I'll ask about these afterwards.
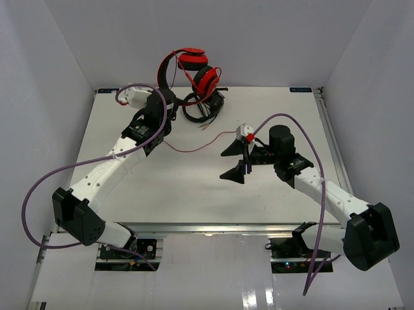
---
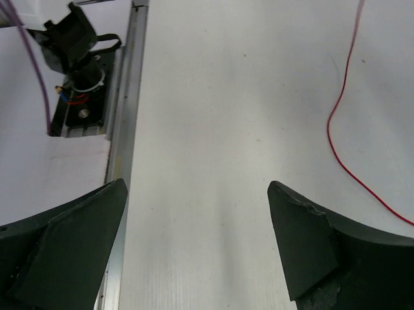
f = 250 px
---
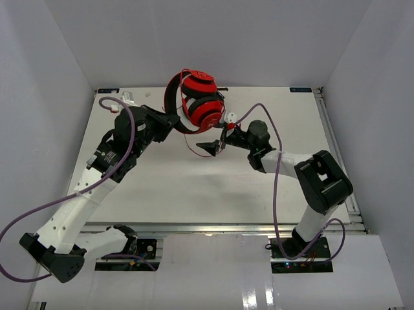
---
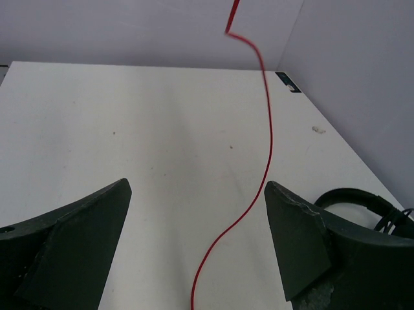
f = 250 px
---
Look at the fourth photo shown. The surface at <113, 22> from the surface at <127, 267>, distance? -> approximately 537 millimetres
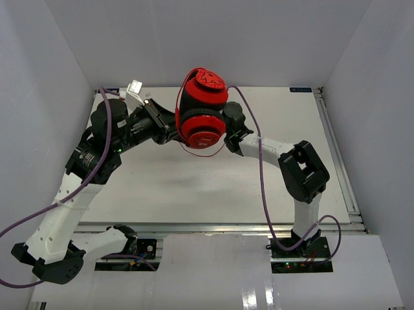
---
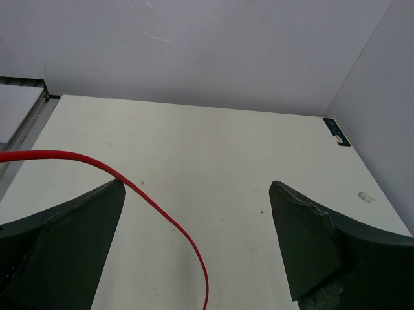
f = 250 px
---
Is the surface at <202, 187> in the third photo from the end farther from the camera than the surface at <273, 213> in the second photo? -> yes
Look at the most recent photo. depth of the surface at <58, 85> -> approximately 604 millimetres
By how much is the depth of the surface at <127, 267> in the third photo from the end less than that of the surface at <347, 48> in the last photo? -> 286 millimetres
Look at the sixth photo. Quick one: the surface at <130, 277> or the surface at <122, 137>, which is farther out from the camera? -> the surface at <122, 137>
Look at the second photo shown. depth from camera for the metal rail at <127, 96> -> approximately 489 millimetres
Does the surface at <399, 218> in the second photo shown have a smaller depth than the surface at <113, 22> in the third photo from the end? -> yes
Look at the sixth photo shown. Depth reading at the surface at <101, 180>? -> approximately 438 millimetres
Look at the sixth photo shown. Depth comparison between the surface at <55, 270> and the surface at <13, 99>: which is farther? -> the surface at <13, 99>
